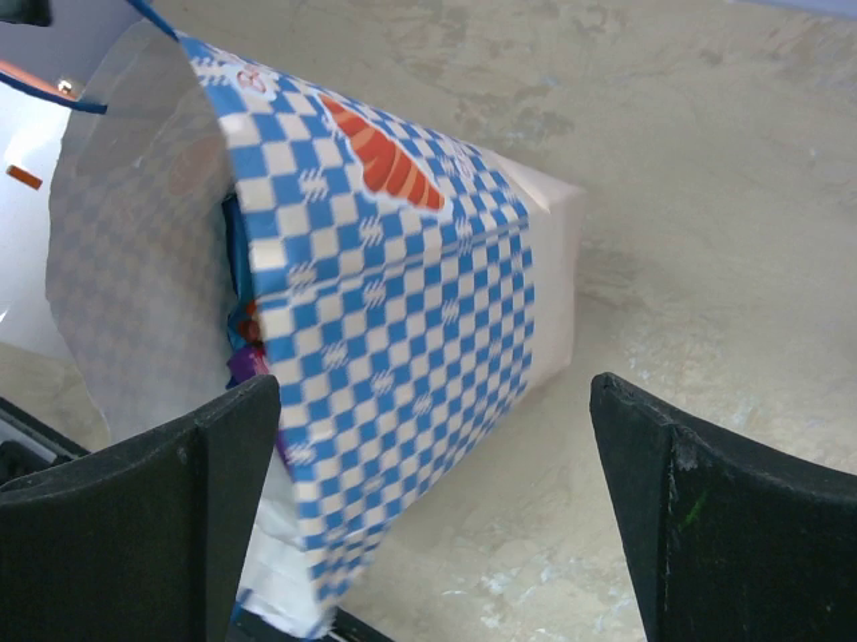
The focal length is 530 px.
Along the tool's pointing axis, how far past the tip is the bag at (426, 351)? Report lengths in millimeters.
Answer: 77
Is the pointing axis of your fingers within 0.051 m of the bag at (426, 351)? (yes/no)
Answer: no
